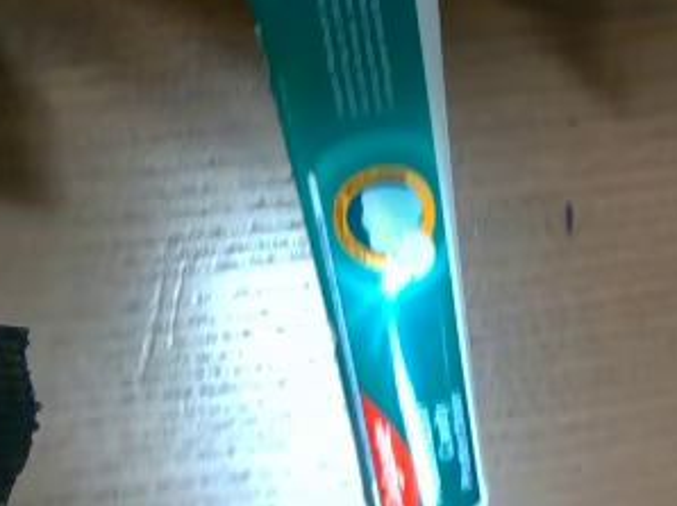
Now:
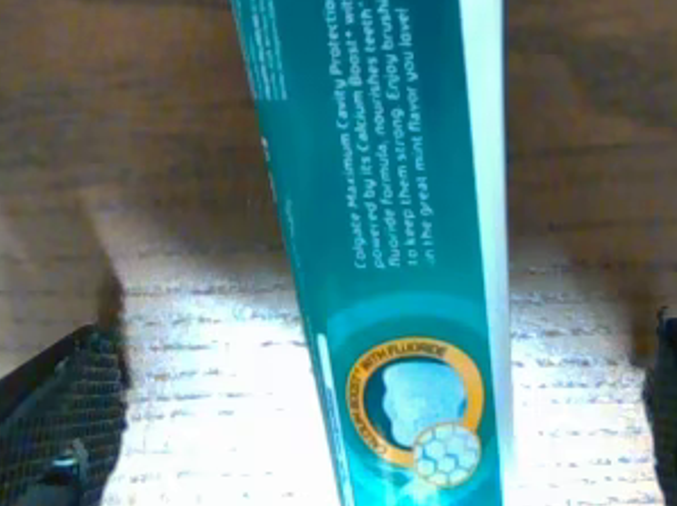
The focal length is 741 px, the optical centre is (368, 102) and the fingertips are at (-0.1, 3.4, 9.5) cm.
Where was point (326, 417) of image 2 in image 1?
[314, 243]
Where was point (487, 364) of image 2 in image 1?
[436, 184]
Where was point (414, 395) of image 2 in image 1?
[385, 212]
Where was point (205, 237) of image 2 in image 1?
[206, 121]
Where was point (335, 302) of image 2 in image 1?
[321, 145]
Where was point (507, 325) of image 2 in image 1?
[449, 155]
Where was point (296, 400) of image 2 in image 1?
[284, 249]
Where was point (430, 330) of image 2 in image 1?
[395, 158]
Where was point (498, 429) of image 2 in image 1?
[447, 234]
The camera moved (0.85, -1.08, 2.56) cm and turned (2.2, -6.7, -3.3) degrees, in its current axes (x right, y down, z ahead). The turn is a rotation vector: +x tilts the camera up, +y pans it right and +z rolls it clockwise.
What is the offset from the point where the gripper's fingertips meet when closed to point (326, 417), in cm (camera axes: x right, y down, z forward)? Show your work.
Same point in image 1: (314, 243)
Lens distortion: small
Without the rotation = (314, 243) rotated by (-2.2, 6.7, 3.3) degrees = (392, 271)
Parallax in y = 271 - 417 = -146 px
Pixels from centre = 271 - 102 = 169 px
Depth = (focal length · move down - pixels from centre · move ahead) / parallax = (741 · (-1.08) - 169 · 2.56) / (-146) = (-800.28 - 432.64) / (-146) = -1232.92 / (-146) = 8.4 cm
Right of the camera = (x - centre x) · depth / focal length = (326 - 368) · 8.4 / 741 = -0.5 cm
Down from the camera = (y - centre y) · depth / focal length = (417 - 102) · 8.4 / 741 = 3.6 cm
Offset = (right, down, depth) - fingertips = (-0.5, 3.6, 8.4) - (-0.1, 3.4, 9.5) = (-0.4, 0.2, -1.1) cm
Would closing now pinch that exact spot? yes
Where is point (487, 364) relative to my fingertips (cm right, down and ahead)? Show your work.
Same point in image 1: (436, 184)
Lens distortion: small
Without the rotation = (436, 184) rotated by (-2.2, 6.7, 3.3) degrees = (519, 221)
Parallax in y = 221 - 364 = -143 px
Pixels from centre = 221 - 102 = 119 px
Depth = (focal length · move down - pixels from centre · move ahead) / parallax = (741 · (-1.08) - 119 · 2.56) / (-143) = (-800.28 - 304.64) / (-143) = -1104.92 / (-143) = 7.7 cm
Right of the camera = (x - centre x) · depth / focal length = (487 - 368) · 7.7 / 741 = 1.2 cm
Down from the camera = (y - centre y) · depth / focal length = (364 - 102) · 7.7 / 741 = 2.7 cm
Offset = (right, down, depth) - fingertips = (1.2, 2.7, 7.7) - (-0.1, 3.4, 9.5) = (1.3, -0.7, -1.8) cm
Would closing now pinch that exact spot? maybe
